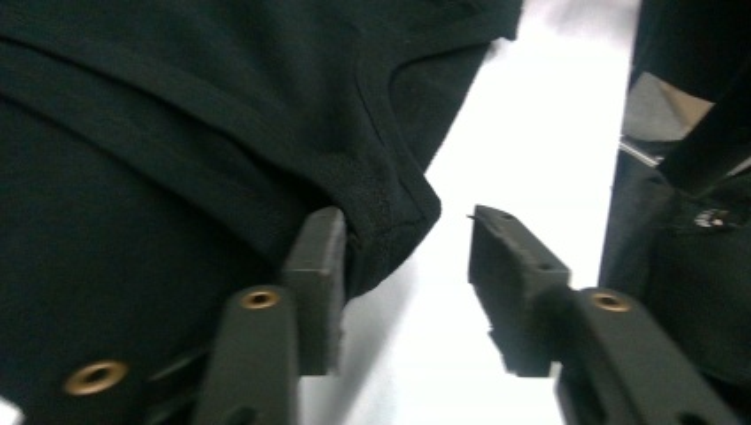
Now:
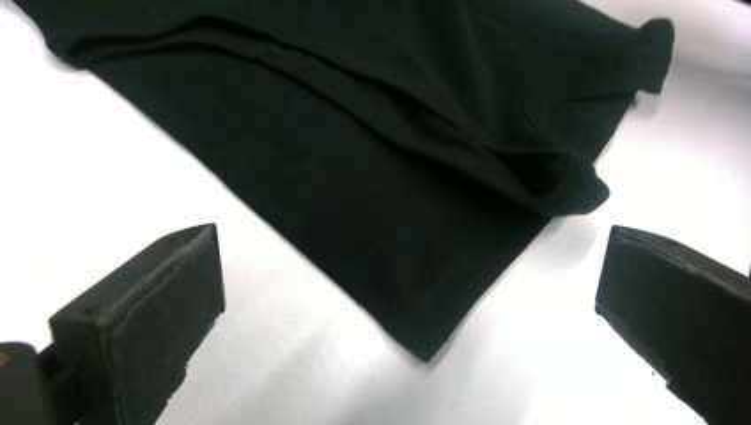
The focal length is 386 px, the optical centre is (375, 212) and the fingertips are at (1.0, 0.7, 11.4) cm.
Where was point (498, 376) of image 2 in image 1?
out of view
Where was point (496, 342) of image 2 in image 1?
out of view
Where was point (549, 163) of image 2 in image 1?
[348, 199]
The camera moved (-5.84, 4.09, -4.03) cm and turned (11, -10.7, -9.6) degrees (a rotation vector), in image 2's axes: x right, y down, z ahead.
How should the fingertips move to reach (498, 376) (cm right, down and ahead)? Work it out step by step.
Same point in image 1: out of view, so can't triangulate
Estimated depth: about 13.5 cm
Right of the camera = (x - centre x) * depth / focal length = (498 - 375) * 13.5 / 386 = 4.3 cm
Down from the camera = (y - centre y) * depth / focal length = (376 - 212) * 13.5 / 386 = 5.7 cm
Offset = (right, down, depth) - fingertips = (4.3, 5.7, 13.5) - (1.0, 0.7, 11.4) = (3.3, 5.0, 2.1) cm
If I closed now, would that point be between the fingertips? no
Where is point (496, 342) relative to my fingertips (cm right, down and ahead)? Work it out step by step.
Same point in image 1: out of view, so can't triangulate
Estimated depth: about 14.3 cm
Right of the camera = (x - centre x) * depth / focal length = (496 - 375) * 14.3 / 386 = 4.5 cm
Down from the camera = (y - centre y) * depth / focal length = (342 - 212) * 14.3 / 386 = 4.8 cm
Offset = (right, down, depth) - fingertips = (4.5, 4.8, 14.3) - (1.0, 0.7, 11.4) = (3.5, 4.1, 2.9) cm
If I closed now, would that point be between the fingertips? no
